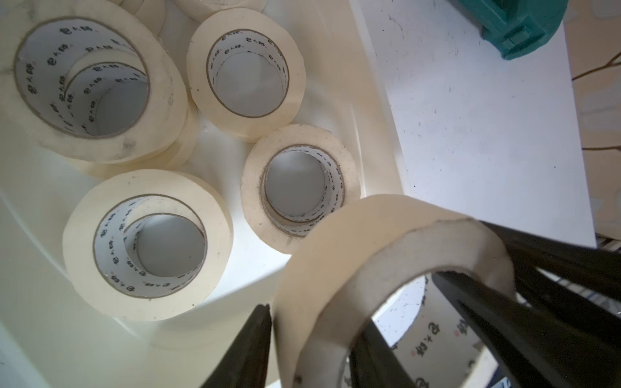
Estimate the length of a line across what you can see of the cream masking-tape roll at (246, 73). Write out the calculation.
Physical span ≈ 11.4 cm
Opposite edges: (194, 100), (295, 45)
Apparent span = sqrt((295 - 194)^2 + (100 - 45)^2) = 115 px
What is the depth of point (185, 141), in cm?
21.8
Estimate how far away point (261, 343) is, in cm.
7.7
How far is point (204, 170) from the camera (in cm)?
24.1
